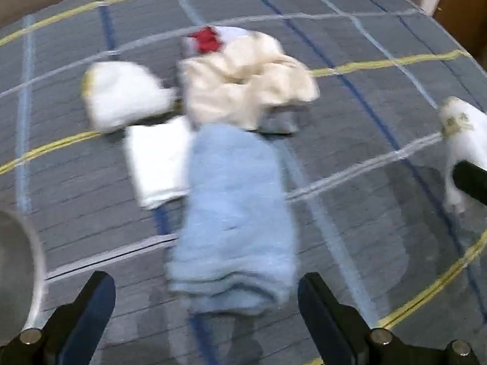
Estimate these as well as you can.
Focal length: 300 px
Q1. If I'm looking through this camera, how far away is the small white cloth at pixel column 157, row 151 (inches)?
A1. ~8.1 inches

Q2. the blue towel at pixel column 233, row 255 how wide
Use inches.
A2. ~2.4 inches

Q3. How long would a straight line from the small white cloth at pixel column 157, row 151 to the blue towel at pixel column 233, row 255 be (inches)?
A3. ~3.7 inches

